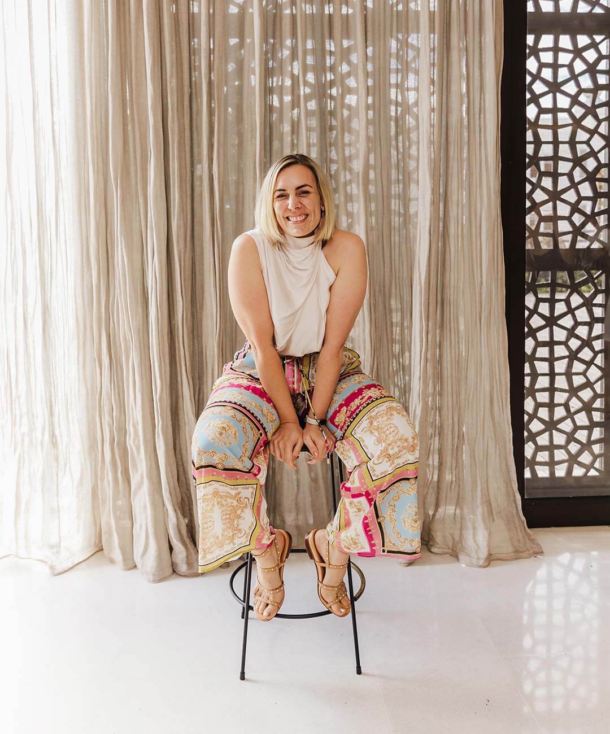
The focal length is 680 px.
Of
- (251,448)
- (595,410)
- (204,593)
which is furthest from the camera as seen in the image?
(595,410)

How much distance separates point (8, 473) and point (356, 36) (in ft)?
6.84

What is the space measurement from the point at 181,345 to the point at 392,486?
3.27 feet

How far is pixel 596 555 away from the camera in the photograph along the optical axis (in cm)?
262

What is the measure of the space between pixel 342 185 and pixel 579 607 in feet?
5.55

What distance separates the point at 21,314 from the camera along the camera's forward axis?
2.54 meters

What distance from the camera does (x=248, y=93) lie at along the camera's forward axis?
2490 mm

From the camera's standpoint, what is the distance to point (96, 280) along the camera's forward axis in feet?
8.23

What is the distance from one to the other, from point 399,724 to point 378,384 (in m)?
0.95

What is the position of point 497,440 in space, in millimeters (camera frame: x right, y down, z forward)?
(758, 288, 2691)

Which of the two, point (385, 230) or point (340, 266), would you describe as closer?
point (340, 266)

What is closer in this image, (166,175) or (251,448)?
(251,448)

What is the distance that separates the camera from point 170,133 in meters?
2.44

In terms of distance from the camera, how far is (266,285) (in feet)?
6.88

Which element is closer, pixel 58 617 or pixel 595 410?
pixel 58 617

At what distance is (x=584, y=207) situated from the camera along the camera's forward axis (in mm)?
2750

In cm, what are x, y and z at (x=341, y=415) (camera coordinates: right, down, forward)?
(11, 15, 208)

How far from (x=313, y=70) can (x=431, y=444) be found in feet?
4.86

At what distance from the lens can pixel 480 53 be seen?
8.24ft

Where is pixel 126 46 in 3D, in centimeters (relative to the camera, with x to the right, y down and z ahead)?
(-63, -113, 242)

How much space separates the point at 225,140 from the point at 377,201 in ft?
1.99

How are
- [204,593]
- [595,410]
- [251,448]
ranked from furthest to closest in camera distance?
[595,410], [204,593], [251,448]

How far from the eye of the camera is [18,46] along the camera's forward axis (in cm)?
243
